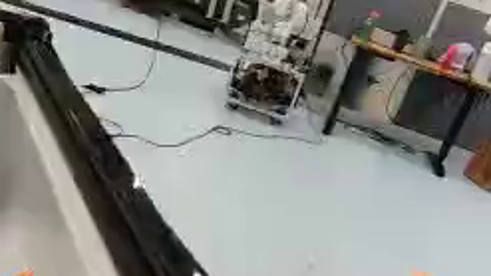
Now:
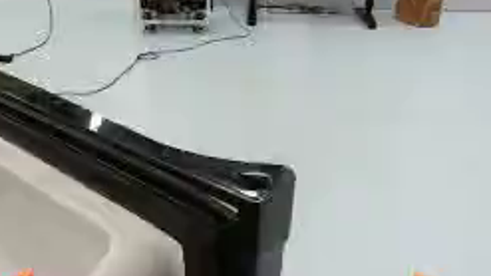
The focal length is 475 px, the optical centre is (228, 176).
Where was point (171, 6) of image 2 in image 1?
[259, 94]
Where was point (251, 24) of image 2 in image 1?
[326, 134]
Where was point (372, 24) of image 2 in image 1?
[440, 172]
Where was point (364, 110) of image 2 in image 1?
[411, 252]
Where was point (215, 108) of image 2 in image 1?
[269, 199]
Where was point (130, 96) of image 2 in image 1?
[195, 161]
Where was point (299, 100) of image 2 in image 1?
[350, 220]
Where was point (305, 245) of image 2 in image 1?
out of view
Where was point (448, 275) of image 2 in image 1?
out of view
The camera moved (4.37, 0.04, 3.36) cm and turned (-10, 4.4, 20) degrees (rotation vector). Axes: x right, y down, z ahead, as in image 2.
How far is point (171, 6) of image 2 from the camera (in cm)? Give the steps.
Same point in image 1: (259, 94)
Lens distortion: small
Corrected for the turn = (259, 94) rotated by (10, -4.4, -20) degrees = (178, 7)
Parallax in x = 178 - 171 = 7 px, too small to triangulate
Estimated depth ~ 331.1 cm
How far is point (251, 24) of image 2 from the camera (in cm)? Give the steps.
Same point in image 1: (326, 134)
Lens distortion: small
Corrected for the turn = (326, 134) rotated by (10, -4.4, -20) degrees = (257, 25)
Parallax in x = 257 - 251 = 6 px, too small to triangulate
Estimated depth ~ 359.6 cm
